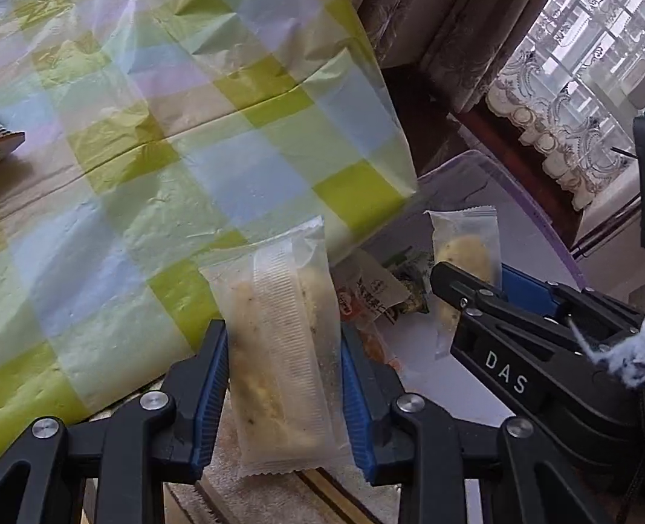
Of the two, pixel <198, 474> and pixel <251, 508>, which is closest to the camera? Pixel <198, 474>.
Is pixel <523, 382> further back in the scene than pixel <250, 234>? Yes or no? No.
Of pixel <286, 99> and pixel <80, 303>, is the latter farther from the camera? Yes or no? No.
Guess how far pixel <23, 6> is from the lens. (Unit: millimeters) 206 mm.
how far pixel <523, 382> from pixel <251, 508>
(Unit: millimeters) 98 mm.
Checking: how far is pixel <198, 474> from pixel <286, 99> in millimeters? 247 mm.
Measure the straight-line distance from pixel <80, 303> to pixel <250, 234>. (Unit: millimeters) 94 mm.
